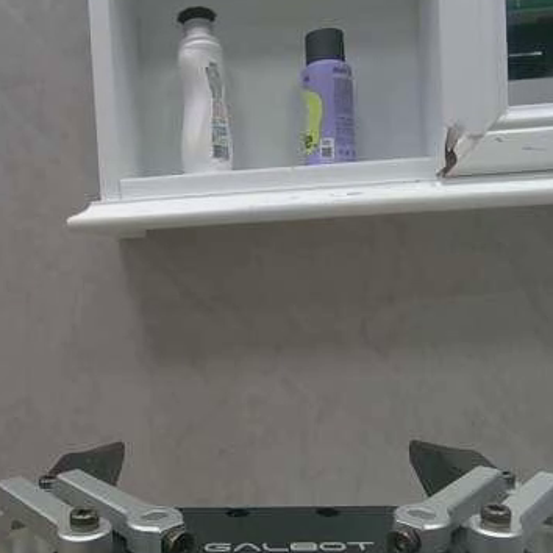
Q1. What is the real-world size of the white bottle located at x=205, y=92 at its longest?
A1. 112 millimetres

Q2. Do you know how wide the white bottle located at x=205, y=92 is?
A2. 28 millimetres

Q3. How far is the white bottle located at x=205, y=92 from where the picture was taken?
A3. 395 millimetres

